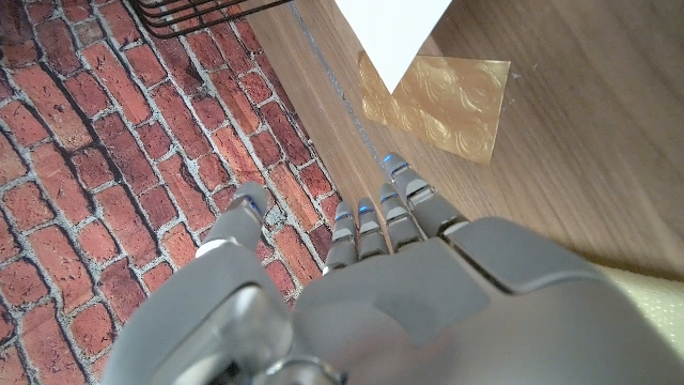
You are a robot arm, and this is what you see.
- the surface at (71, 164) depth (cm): 52
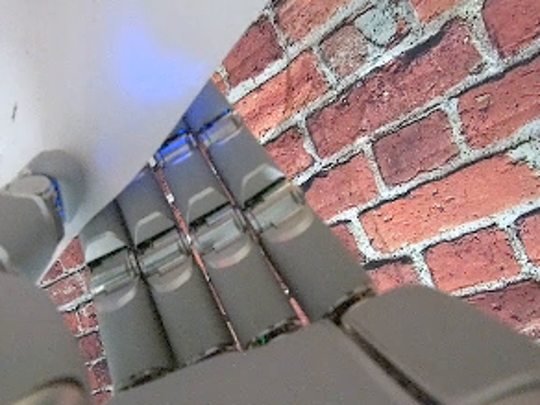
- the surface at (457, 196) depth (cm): 52
